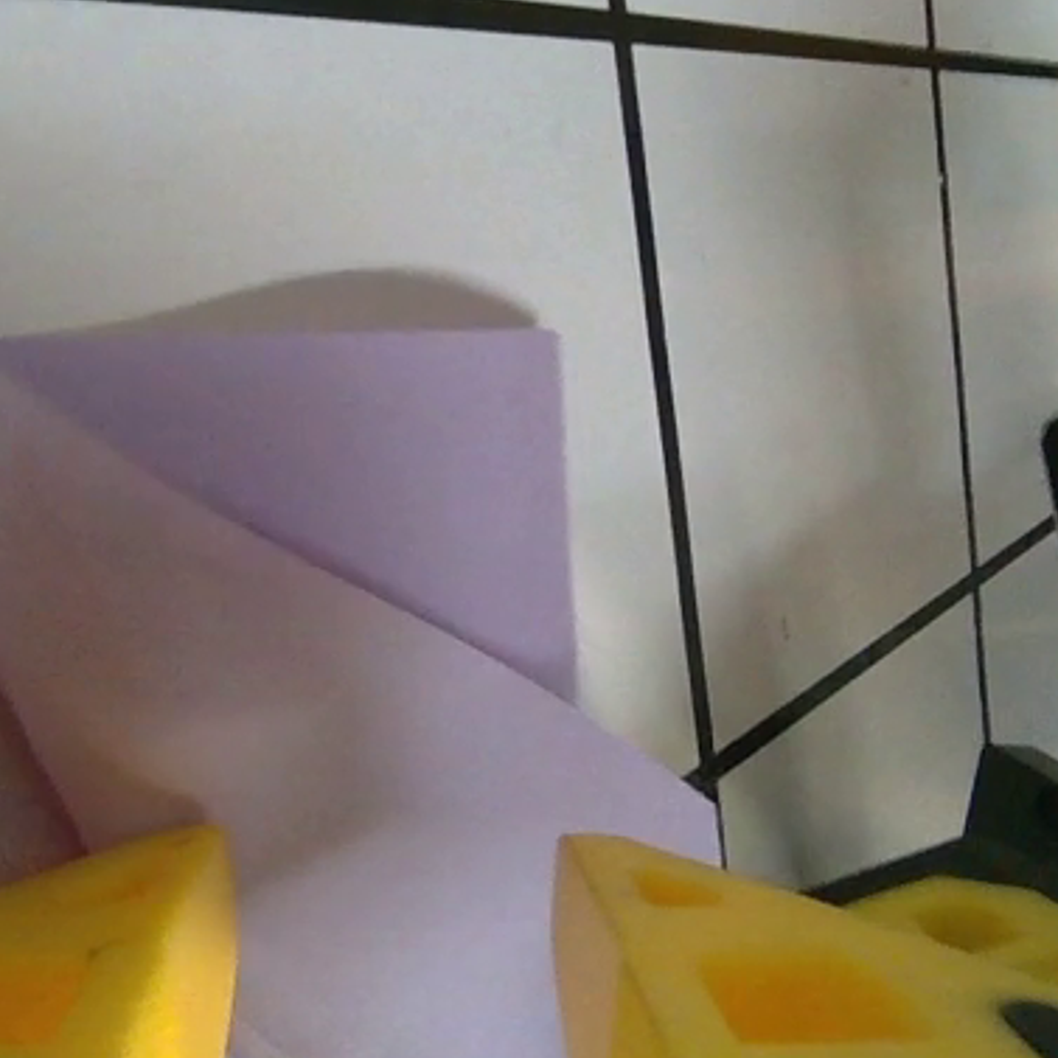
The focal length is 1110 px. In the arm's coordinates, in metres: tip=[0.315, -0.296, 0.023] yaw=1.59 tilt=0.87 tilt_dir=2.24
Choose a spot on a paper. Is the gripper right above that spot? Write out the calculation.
Paper: pixel (397, 885)
Where the gripper would land: (278, 848)
Gap right in the picture: about 0.016 m
Gap up in the picture: about -0.007 m
Picture right, in the arm's axes = (cos(yaw), sin(yaw)) = (cos(1.59), sin(1.59)) = (-0.019, 1.000)
Picture up, in the arm's axes = (-sin(yaw), cos(yaw)) = (-1.000, -0.019)
Move = gap right * picture right + gap up * picture up = 0.016 * (-0.019, 1.000) + (-0.007) * (-1.000, -0.019) = (0.007, 0.016) m
Target = tip + move = (0.315, -0.296) + (0.007, 0.016) = (0.322, -0.280) m
Distance to move = sqrt(0.007^2 + 0.016^2) = 0.017 m
Lined up (within 0.02 m)? 0.017 < 0.02, so yes
